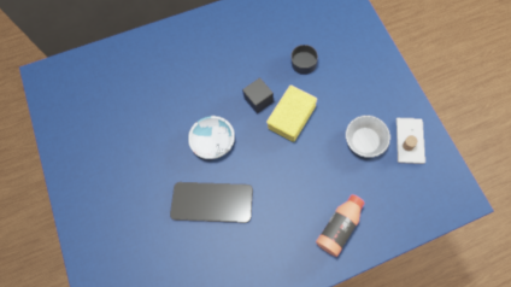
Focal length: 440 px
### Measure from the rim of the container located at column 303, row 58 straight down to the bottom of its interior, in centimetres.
2.8 cm.

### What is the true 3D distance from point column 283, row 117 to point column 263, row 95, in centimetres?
6.2 cm.

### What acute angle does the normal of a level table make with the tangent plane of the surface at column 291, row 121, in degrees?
90 degrees.

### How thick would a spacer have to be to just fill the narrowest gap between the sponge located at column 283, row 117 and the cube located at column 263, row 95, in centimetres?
1.9 cm.

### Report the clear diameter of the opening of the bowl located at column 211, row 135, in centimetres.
8.2 cm.

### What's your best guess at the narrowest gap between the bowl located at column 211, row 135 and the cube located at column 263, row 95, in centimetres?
6.2 cm.

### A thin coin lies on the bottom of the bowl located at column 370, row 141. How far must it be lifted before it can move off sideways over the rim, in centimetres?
2.6 cm.

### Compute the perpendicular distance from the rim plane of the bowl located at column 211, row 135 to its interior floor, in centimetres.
2.1 cm.

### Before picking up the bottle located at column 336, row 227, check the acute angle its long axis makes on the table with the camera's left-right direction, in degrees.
54 degrees.

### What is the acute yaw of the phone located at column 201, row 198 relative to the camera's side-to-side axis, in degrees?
4 degrees.

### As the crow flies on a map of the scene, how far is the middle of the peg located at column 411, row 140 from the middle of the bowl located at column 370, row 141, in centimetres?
8.5 cm.

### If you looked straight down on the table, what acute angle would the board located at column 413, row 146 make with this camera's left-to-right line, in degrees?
86 degrees.

